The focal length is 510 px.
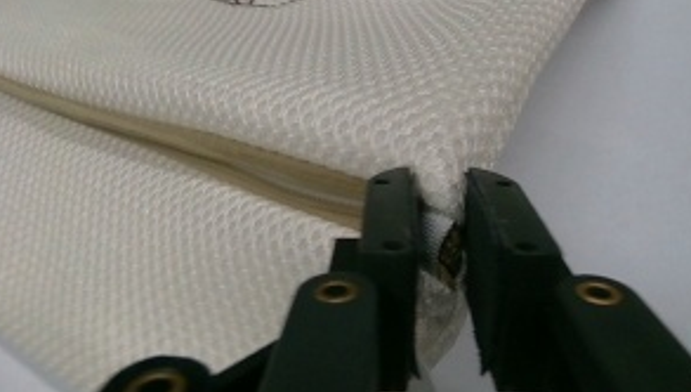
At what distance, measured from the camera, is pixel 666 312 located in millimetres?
133

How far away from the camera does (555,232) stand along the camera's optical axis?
153 mm

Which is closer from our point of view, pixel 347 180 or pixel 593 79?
pixel 347 180

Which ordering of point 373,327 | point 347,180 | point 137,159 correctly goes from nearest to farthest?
point 373,327
point 347,180
point 137,159

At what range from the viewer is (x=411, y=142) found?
0.116 meters

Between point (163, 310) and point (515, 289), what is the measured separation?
109 millimetres

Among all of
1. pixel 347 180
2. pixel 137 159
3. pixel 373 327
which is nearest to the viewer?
pixel 373 327

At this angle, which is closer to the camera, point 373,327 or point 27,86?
point 373,327

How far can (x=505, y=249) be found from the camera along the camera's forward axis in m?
0.074

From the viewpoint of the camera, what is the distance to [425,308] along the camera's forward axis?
0.103 meters

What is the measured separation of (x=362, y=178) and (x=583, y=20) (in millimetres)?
140

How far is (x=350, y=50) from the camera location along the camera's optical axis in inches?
6.83

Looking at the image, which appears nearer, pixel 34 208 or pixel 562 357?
pixel 562 357

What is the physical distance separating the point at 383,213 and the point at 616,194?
4.15 inches

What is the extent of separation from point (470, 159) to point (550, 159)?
6.9 cm

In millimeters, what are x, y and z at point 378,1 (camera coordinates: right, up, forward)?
(14, 79, 207)

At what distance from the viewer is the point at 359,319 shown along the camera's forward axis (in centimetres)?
6.6

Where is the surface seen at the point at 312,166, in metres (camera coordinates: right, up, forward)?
(-0.009, 0.008, 0.141)

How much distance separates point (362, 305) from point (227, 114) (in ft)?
0.341

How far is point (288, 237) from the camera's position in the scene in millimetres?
137

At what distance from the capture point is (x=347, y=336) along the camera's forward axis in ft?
0.206

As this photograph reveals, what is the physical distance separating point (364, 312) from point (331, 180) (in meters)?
0.074

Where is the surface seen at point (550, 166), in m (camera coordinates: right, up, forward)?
(0.069, 0.010, 0.167)
